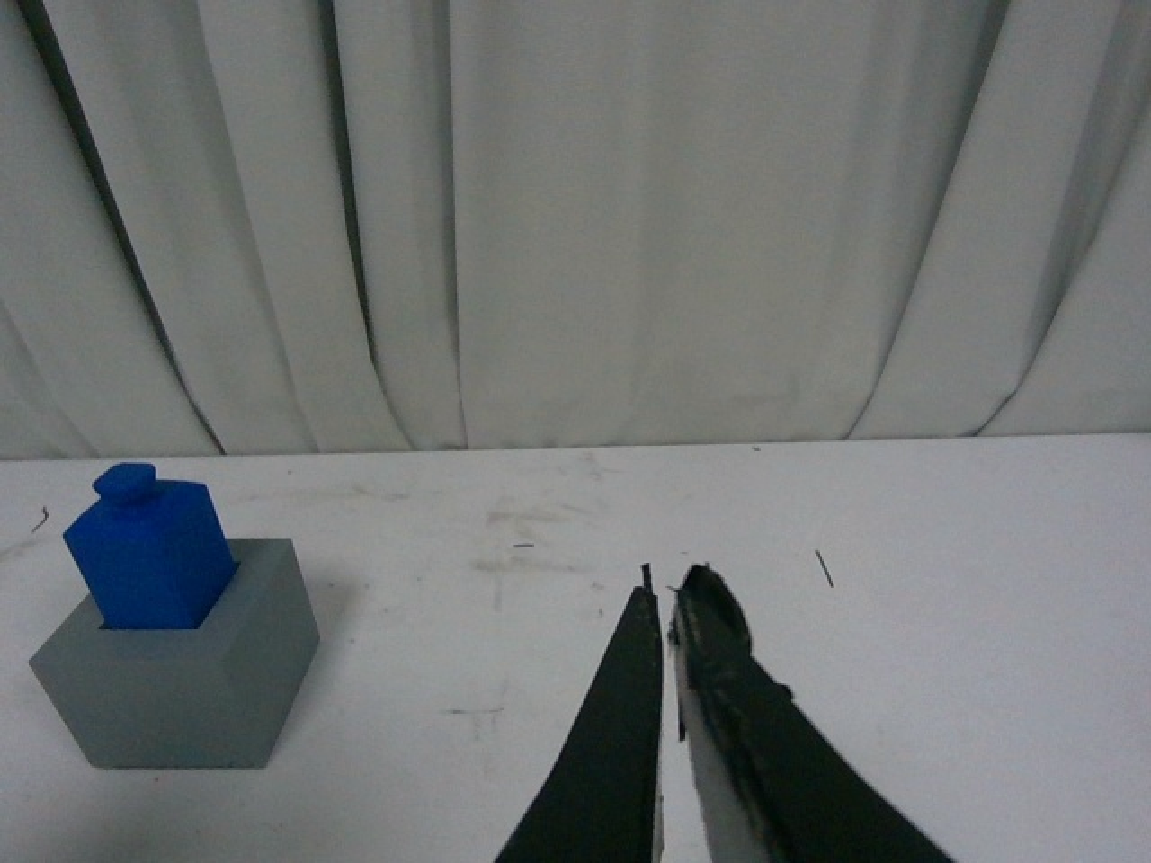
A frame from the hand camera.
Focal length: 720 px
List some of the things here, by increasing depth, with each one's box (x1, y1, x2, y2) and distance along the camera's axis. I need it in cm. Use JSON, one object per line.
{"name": "blue block with knob", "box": [65, 462, 236, 629], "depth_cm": 31.4}
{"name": "gray block", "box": [31, 539, 318, 768], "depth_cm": 33.3}
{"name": "white curtain", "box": [0, 0, 1151, 457], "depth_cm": 49.0}

